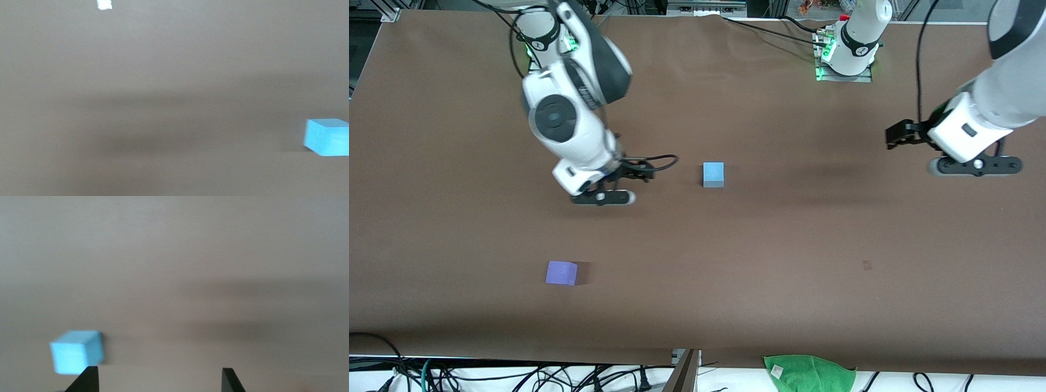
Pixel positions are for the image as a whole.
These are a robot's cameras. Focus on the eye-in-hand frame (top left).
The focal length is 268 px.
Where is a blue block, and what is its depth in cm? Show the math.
Location: (330, 136)
Edges: (329, 118), (329, 156)
Size in the image = 156 − 118 = 38 px
Physical size ≈ 7.8 cm
Distance = focal length × physical size ÷ size in the image = 268 × 7.8 ÷ 38 = 55.0 cm
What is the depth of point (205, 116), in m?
0.56
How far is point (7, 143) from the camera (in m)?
0.59
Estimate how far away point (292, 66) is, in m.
0.53
